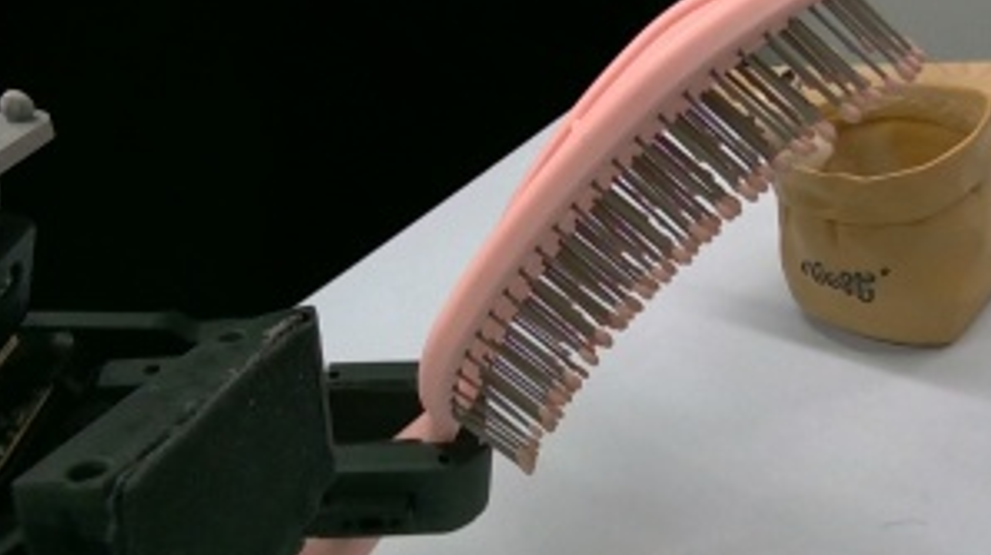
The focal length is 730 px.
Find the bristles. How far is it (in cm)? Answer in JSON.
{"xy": [683, 204], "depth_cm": 12.6}
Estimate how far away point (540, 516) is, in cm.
27.5
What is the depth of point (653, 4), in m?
1.552
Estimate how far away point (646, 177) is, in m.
0.123
